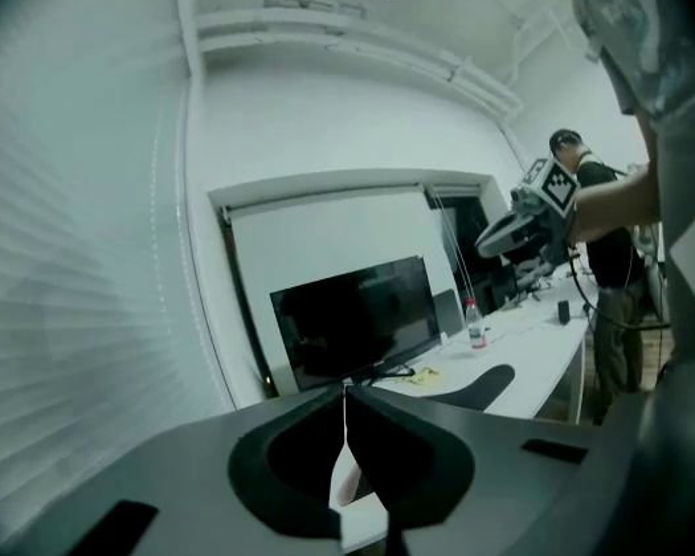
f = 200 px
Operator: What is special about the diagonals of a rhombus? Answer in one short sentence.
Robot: They cross at right angles and bisect each other.
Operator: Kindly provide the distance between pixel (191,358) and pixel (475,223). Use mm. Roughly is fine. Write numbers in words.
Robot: two thousand one hundred forty-eight millimetres
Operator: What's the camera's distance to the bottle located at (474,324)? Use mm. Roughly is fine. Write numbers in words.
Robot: six hundred eighty-eight millimetres
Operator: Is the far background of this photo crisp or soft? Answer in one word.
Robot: Soft
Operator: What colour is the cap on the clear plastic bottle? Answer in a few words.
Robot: Red or pinkish red
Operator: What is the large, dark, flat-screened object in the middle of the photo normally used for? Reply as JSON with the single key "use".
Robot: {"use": "displaying images or video"}
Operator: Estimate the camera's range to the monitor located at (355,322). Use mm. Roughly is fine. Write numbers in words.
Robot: seven hundred five millimetres
